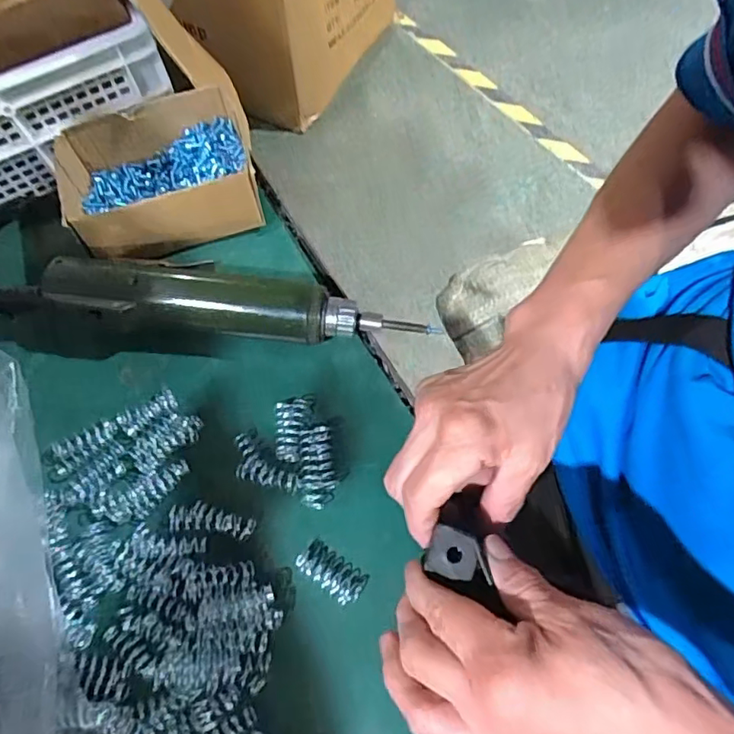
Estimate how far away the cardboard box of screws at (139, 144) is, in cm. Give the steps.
Edges: (58, 195), (248, 142)
Physical size parallel to the image plane ≈ 14.4 cm
Size in the image = √((248 - 58)² + (195 - 142)²) = 197 px
Focal length ≈ 570 px
Distance from the camera = focal length · physical size / size in the image = 570 · 14.4 / 197 = 41.7 cm
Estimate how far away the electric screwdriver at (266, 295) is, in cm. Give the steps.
Edges: (39, 285), (440, 330)
Physical size parallel to the image plane ≈ 26.4 cm
Size in the image = √((440 - 39)² + (330 - 285)²) = 404 px
Distance from the camera = focal length · physical size / size in the image = 570 · 26.4 / 404 = 37.2 cm
